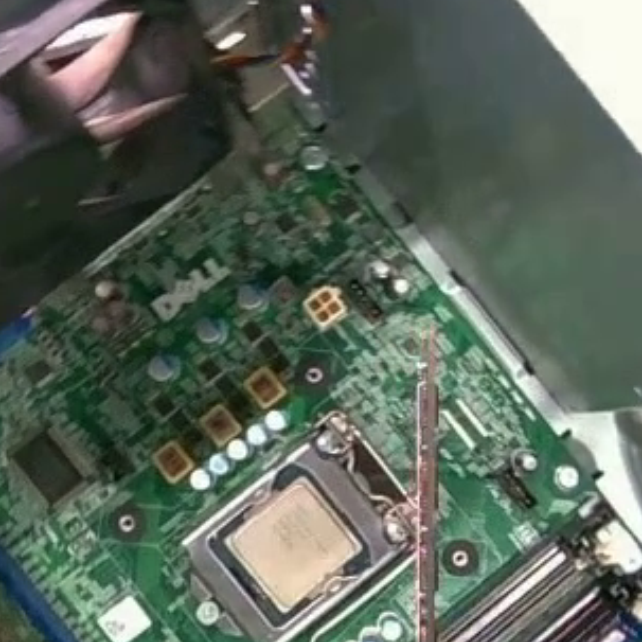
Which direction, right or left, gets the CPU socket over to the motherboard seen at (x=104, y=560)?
left

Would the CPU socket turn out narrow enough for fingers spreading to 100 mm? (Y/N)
Y

